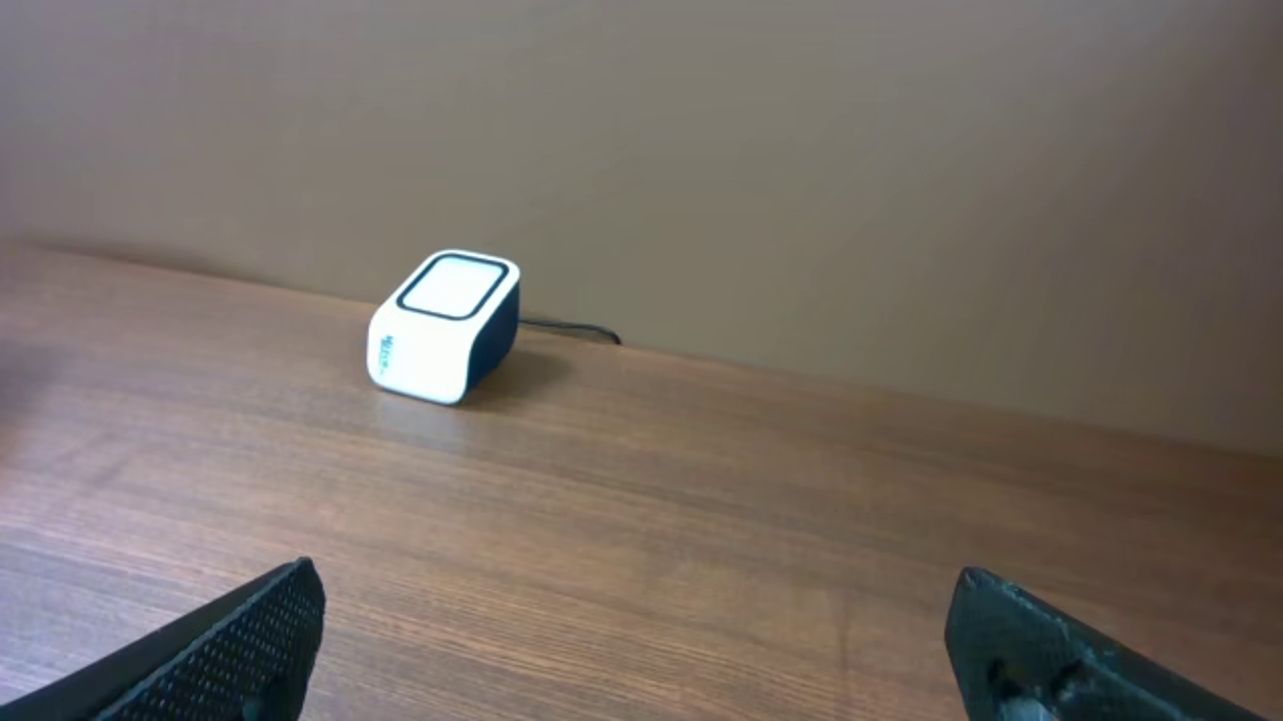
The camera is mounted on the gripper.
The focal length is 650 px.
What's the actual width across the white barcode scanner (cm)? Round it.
About 11 cm
